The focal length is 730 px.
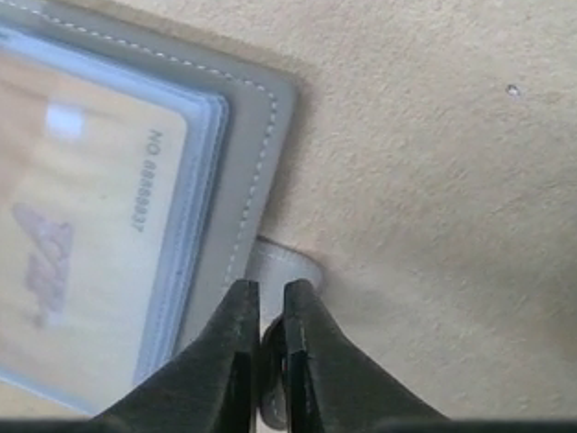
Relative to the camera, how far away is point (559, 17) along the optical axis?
0.14 metres

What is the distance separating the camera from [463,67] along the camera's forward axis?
0.15m

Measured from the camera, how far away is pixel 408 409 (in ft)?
0.27

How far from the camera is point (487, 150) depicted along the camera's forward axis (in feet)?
0.51

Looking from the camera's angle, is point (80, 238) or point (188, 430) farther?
point (80, 238)

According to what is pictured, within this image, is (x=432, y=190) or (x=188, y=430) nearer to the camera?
(x=188, y=430)

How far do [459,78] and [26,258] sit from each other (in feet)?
0.36

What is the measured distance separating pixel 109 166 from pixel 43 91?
0.02 meters

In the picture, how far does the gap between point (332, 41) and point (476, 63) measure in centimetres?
3.0

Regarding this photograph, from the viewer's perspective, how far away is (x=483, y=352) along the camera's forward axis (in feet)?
0.58

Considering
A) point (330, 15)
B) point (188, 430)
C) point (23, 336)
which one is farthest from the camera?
point (23, 336)

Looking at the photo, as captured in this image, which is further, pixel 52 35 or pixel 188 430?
pixel 52 35

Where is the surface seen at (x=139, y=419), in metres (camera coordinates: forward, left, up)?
(0.078, 0.016, -0.022)

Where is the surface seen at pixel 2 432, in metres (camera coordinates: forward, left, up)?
(0.034, 0.014, -0.010)

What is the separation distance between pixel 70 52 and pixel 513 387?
13.0 centimetres

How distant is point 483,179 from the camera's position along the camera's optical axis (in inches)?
6.24

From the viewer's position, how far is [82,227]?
0.17m

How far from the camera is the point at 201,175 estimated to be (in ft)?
0.52

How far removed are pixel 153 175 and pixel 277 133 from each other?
0.03 meters

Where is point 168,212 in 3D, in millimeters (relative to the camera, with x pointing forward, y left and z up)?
(161, 27, 1)

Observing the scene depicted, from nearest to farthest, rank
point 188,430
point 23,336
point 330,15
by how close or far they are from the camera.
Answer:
point 188,430
point 330,15
point 23,336

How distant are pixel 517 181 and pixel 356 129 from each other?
3.6cm

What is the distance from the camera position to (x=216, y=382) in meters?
0.09
